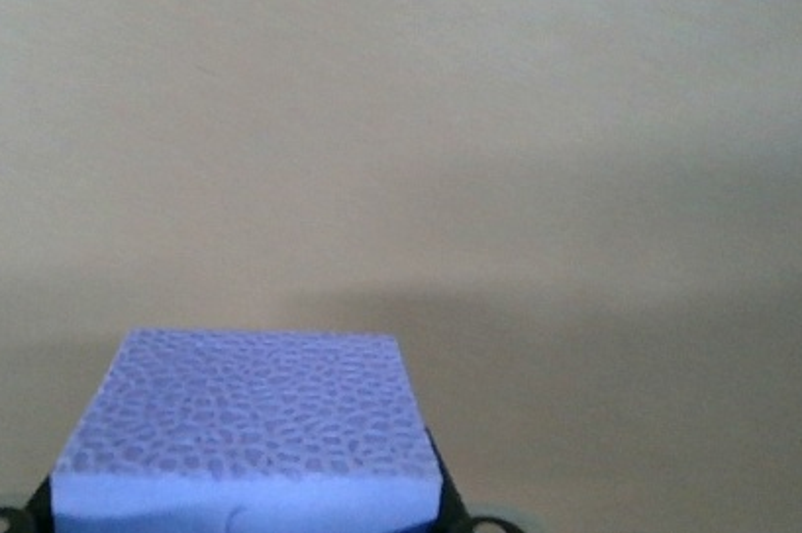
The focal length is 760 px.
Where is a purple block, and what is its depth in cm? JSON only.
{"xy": [246, 479], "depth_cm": 11.2}
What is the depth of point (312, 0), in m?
0.24
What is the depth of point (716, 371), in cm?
25.7
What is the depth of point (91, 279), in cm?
24.7
